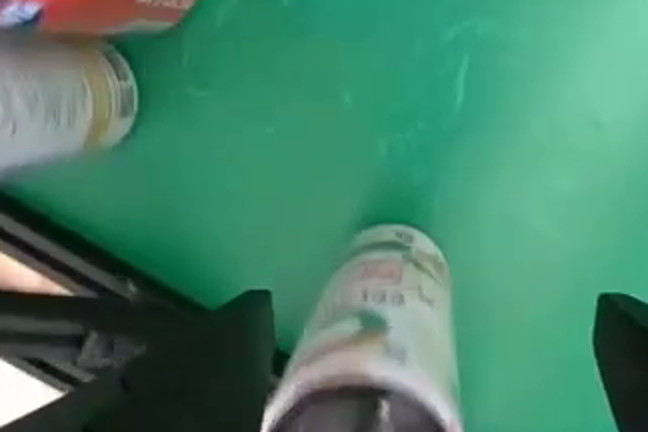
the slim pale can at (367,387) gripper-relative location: 1.3 cm left, then 4.5 cm down, then 4.3 cm forward
